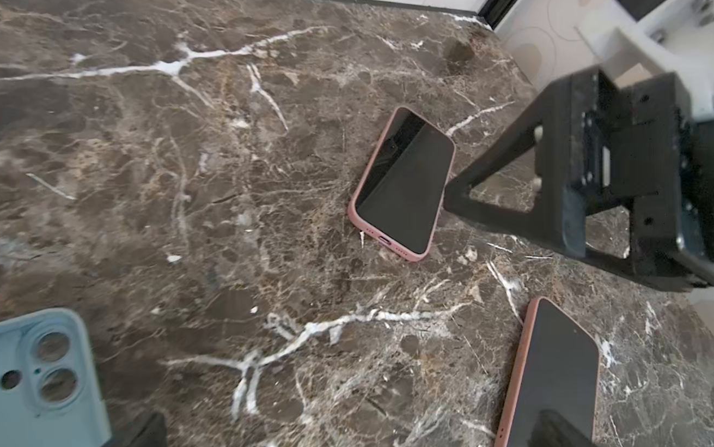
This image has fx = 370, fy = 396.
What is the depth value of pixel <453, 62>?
It's roughly 0.483 m from the lens.
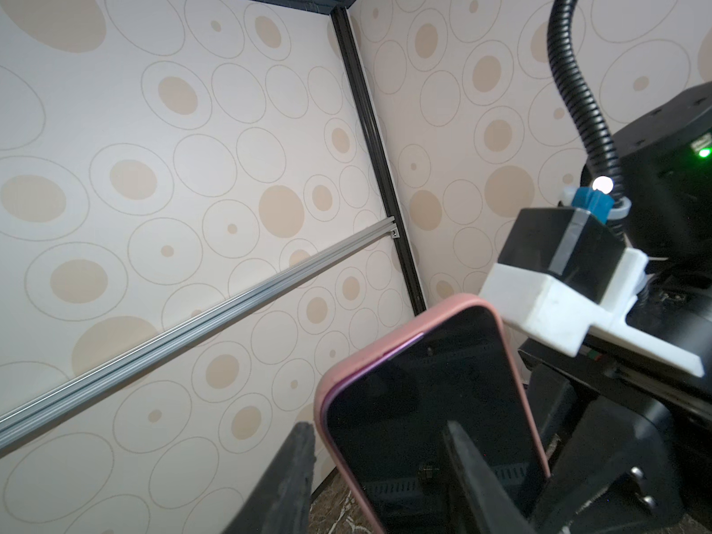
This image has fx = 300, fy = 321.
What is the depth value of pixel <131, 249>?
It's roughly 0.496 m from the lens.
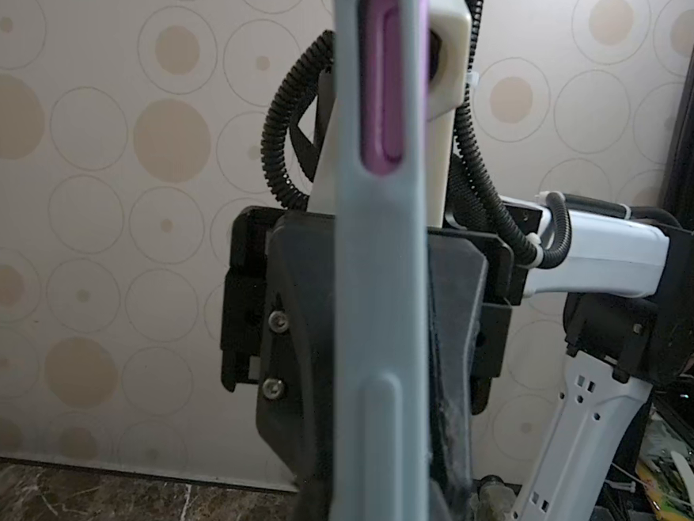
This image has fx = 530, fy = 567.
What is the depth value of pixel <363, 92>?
It's roughly 0.061 m from the lens.
